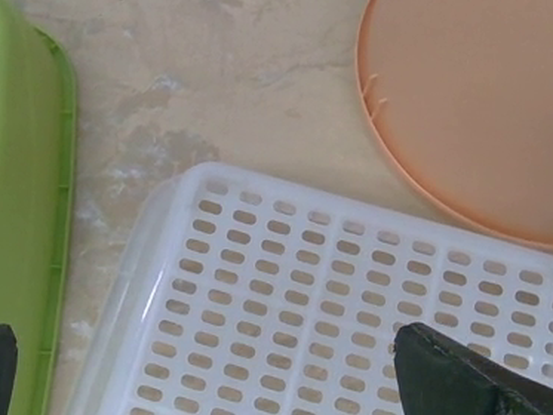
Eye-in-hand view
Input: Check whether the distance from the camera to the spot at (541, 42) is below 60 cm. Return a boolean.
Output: true
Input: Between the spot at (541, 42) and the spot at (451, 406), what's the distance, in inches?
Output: 7.9 in
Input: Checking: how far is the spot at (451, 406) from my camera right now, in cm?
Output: 11.6 cm
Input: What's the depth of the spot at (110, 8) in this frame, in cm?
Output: 44.5 cm
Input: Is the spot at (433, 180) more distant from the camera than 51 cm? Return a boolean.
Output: false
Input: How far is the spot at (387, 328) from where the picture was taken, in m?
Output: 0.272 m
